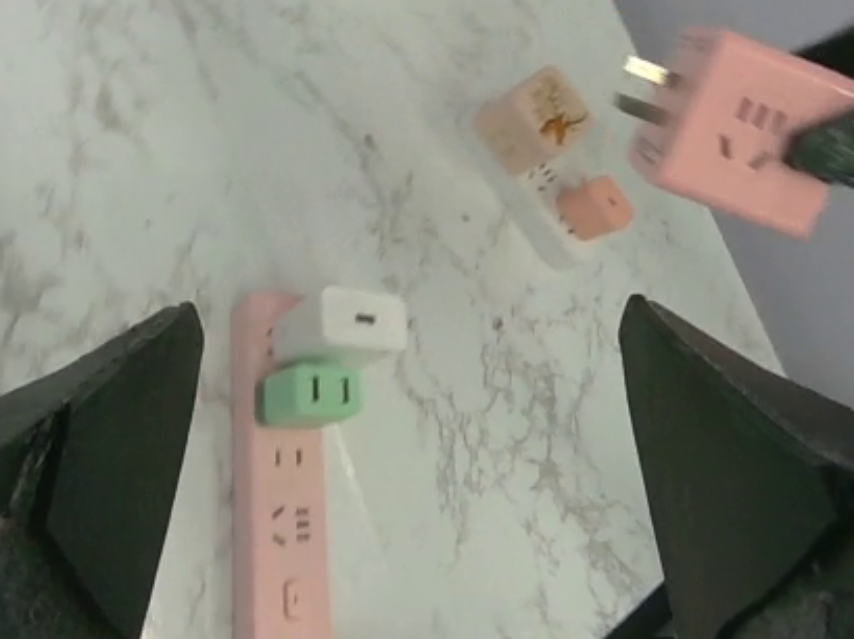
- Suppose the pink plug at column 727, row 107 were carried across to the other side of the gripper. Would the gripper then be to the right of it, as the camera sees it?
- yes
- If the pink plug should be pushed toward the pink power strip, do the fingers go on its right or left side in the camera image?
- right
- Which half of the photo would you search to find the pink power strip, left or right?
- left
